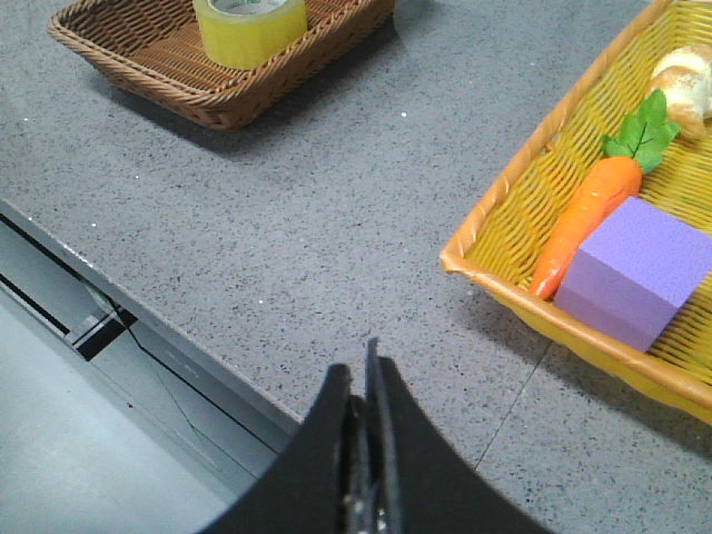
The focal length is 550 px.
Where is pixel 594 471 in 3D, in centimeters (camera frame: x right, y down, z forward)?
(13.3, 11.9, 30.3)

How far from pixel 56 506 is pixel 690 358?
1224 mm

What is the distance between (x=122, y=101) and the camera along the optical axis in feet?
1.806

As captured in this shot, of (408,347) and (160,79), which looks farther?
(160,79)

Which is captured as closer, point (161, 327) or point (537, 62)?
point (161, 327)

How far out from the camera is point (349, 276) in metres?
0.397

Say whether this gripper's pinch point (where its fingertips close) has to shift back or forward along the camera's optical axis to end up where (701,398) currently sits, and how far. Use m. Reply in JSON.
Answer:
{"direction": "forward", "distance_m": 0.143}

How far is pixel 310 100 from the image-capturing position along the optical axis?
0.538 metres

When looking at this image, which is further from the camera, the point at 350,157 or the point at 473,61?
the point at 473,61

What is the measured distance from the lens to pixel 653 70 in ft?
1.568

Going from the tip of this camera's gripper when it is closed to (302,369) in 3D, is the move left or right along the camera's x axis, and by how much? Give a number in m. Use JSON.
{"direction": "left", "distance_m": 0.035}

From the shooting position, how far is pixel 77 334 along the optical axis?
645 mm

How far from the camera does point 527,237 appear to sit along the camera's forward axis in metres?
0.374

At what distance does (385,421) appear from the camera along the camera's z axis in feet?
0.286

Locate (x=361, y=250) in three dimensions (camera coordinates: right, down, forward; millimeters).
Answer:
(6, -2, 413)

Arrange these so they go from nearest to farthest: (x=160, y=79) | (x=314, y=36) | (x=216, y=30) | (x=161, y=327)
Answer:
(x=161, y=327) < (x=160, y=79) < (x=314, y=36) < (x=216, y=30)

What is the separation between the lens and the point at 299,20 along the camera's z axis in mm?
540

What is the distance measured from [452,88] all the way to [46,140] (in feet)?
1.279

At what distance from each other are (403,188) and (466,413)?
0.650ft

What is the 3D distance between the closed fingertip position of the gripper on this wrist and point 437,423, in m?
0.223

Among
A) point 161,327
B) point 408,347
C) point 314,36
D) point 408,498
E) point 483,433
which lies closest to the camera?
point 408,498

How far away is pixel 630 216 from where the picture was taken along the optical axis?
328mm

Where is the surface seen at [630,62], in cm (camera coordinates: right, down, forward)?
(22.9, -15.8, 45.6)

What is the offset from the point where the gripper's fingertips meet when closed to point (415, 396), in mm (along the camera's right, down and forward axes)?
(35, 55, 219)

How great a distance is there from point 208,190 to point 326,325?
17.1 centimetres

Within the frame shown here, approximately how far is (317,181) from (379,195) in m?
0.055

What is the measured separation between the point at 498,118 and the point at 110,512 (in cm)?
108.7
